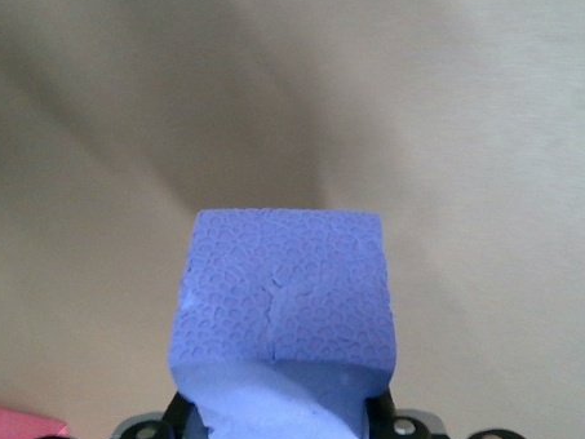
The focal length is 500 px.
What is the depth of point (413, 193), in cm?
23.0
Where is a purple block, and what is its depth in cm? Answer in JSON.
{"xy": [282, 346], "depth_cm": 12.4}
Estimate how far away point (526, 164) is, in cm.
21.7
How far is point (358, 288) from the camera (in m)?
0.14
